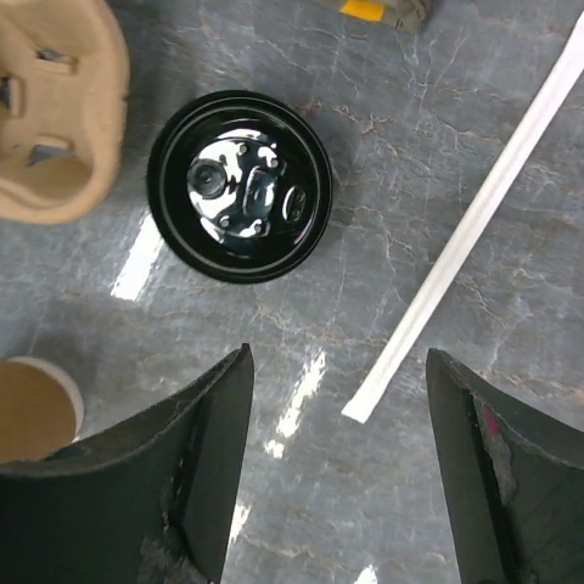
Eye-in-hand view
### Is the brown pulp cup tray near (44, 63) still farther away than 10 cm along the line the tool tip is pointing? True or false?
True

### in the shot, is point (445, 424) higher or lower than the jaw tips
Lower

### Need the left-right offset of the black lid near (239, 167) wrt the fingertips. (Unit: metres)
Left 0.05 m

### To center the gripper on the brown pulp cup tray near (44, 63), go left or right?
Left

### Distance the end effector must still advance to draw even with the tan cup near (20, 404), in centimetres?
3 cm

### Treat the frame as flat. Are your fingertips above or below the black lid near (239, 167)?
Below

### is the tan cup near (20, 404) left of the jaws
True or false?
True

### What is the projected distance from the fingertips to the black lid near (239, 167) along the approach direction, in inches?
5 in

